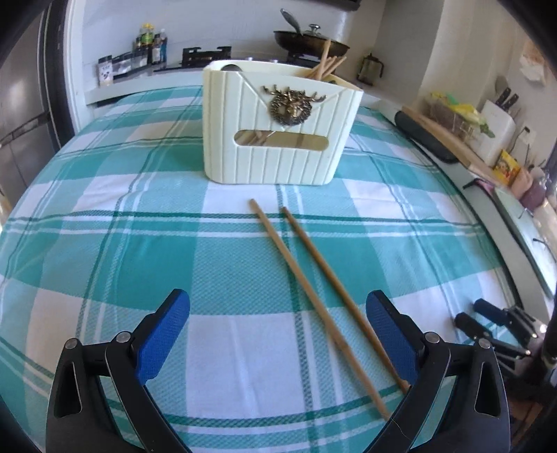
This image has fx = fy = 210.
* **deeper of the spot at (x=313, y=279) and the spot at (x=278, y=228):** the spot at (x=278, y=228)
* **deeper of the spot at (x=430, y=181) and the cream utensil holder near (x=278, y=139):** the spot at (x=430, y=181)
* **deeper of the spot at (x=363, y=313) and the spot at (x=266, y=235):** the spot at (x=266, y=235)
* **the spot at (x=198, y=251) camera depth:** 17 cm
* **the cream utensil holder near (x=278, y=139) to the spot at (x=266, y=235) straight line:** 10 cm
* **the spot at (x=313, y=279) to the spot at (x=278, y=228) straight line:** 6 cm
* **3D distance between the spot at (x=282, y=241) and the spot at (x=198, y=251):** 7 cm
